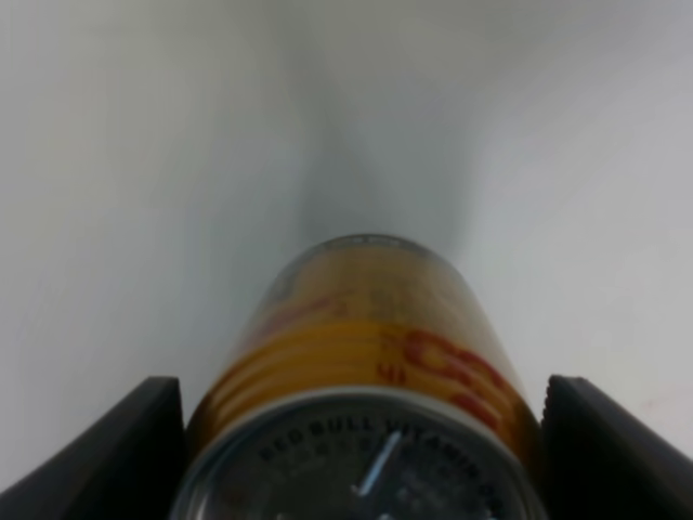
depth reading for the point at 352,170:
9 inches.
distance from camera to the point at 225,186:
9 inches.
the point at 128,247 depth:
9 inches.
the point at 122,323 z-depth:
9 inches.
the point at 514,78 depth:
8 inches.
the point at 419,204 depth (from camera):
9 inches.
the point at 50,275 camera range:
9 inches.
